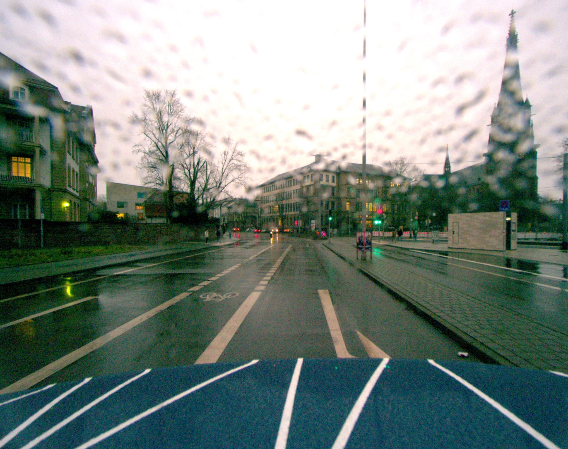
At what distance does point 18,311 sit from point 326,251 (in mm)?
15050

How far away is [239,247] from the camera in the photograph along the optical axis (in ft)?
81.6

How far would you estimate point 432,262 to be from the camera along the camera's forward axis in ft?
40.2

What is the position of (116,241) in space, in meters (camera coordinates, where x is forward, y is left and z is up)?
(25.76, 16.04, -1.64)

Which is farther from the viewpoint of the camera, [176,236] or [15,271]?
[176,236]

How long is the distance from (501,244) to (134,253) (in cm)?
2526

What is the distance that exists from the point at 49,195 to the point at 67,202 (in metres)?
1.84

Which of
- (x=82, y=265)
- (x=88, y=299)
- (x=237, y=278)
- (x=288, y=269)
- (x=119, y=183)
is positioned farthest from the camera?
(x=119, y=183)

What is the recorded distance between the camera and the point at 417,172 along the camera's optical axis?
6276cm

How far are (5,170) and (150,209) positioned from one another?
33.0 metres

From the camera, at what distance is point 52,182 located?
1268 inches

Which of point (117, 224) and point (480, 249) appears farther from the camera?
point (117, 224)

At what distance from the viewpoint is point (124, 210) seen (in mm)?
80346

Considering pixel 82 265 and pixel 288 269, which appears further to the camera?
pixel 82 265

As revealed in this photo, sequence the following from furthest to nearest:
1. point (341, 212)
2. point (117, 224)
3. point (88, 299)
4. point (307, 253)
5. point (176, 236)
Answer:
1. point (341, 212)
2. point (176, 236)
3. point (117, 224)
4. point (307, 253)
5. point (88, 299)

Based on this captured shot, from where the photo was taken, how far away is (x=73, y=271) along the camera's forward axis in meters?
11.1

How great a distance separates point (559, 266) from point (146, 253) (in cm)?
2332

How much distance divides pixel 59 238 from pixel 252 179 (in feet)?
69.8

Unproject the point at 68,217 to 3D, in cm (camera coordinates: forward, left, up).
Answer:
(3382, 2664, 83)

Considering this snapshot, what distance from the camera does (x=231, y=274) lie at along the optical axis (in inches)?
398

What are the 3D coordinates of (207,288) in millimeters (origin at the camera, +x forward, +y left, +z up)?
(7675, 2235, -1901)

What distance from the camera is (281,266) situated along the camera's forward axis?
38.0 ft

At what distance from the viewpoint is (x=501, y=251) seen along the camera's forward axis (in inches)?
650
